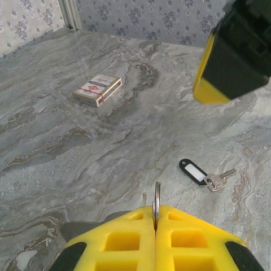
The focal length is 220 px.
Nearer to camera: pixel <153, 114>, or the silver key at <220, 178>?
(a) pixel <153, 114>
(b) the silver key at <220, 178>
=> (b)
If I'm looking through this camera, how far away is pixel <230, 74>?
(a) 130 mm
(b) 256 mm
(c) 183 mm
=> (c)
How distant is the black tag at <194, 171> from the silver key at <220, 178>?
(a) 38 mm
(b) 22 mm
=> (a)
